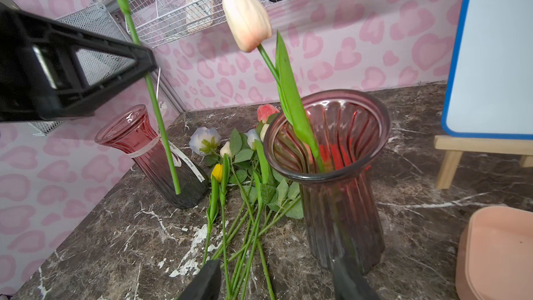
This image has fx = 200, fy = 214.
| lateral correction for the yellow tulip @ <217, 171> | 14 cm left. |
| the vase @ <128, 133> distance (gripper tips) | 36 cm. |
